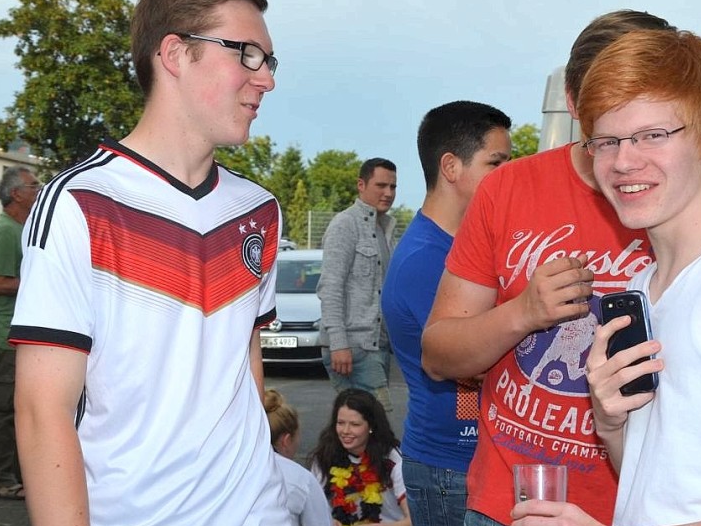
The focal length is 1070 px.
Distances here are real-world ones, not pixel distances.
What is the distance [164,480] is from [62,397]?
12.7 inches

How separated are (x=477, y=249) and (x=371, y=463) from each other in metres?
3.35

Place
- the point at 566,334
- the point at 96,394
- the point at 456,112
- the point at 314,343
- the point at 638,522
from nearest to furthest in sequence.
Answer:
the point at 638,522
the point at 96,394
the point at 566,334
the point at 456,112
the point at 314,343

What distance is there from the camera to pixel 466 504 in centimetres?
333

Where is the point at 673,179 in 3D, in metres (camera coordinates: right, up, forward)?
(0.60, 0.16, 1.99)

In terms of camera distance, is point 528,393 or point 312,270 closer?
point 528,393

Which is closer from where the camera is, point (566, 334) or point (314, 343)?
point (566, 334)

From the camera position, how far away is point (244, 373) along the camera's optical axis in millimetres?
2639

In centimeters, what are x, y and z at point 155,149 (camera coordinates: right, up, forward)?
(-47, 27, 256)

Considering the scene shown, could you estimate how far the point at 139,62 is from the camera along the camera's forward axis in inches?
105

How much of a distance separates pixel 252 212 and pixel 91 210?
0.53m

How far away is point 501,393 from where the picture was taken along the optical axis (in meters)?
2.92

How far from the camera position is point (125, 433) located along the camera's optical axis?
237 cm

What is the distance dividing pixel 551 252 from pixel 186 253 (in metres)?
0.96

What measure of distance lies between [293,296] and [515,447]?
1203 centimetres

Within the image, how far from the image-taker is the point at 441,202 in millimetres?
4144

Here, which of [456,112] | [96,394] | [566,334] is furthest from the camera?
[456,112]

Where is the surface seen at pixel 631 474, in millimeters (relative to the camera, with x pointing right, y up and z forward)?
(543, -409, 2061)

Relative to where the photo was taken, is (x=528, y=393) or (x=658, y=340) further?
(x=528, y=393)

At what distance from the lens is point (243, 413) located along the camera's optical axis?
2.62 metres

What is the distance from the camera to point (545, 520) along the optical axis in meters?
1.96

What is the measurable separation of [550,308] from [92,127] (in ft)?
152

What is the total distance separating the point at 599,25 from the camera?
2.85m
